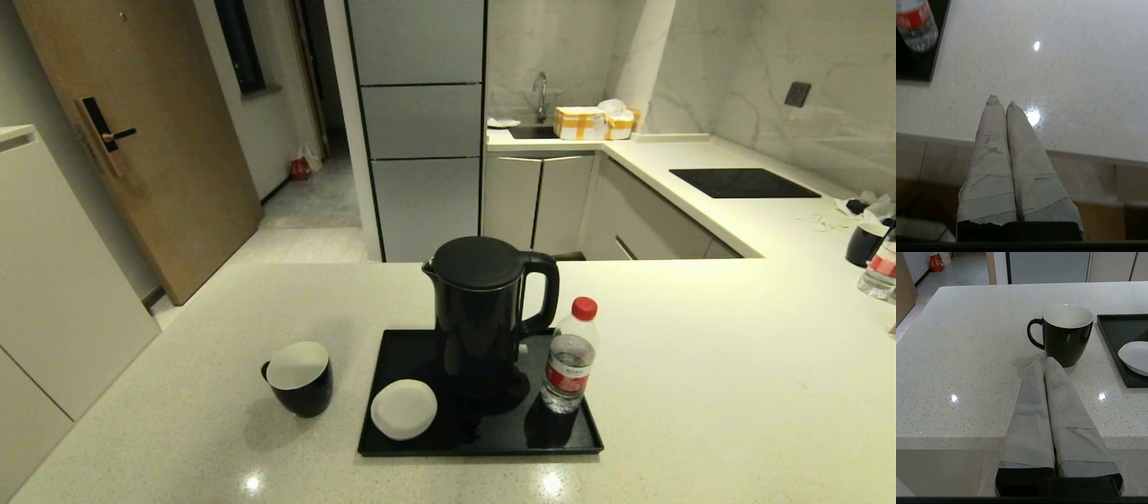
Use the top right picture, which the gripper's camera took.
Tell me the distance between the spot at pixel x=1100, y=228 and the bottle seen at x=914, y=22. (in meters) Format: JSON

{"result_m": 1.130}

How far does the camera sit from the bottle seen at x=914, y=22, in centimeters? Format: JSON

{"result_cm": 32.6}

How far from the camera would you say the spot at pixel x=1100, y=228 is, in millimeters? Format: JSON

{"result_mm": 1098}

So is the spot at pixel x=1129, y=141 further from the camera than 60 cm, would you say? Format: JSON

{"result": false}

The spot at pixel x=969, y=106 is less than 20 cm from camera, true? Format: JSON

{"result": false}

